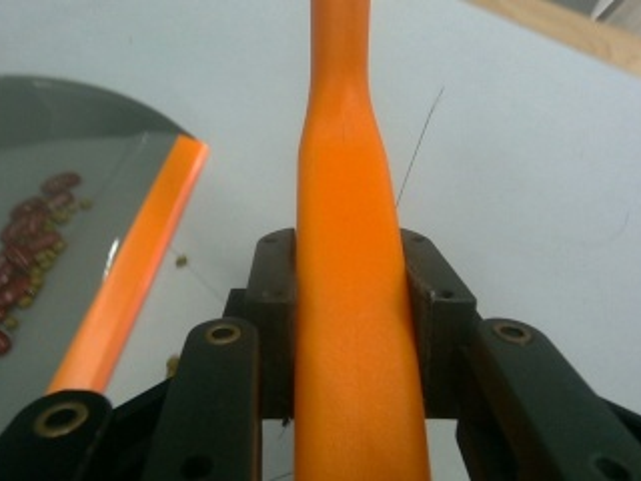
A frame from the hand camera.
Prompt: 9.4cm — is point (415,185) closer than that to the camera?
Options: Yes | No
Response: No

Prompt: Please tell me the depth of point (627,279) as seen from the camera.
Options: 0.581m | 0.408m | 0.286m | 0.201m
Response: 0.201m

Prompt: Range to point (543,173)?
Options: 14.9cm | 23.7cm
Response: 23.7cm

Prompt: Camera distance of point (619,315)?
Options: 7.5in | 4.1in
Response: 7.5in

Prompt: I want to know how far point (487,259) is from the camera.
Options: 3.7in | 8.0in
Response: 8.0in

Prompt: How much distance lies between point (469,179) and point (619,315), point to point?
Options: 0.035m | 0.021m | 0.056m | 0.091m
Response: 0.091m

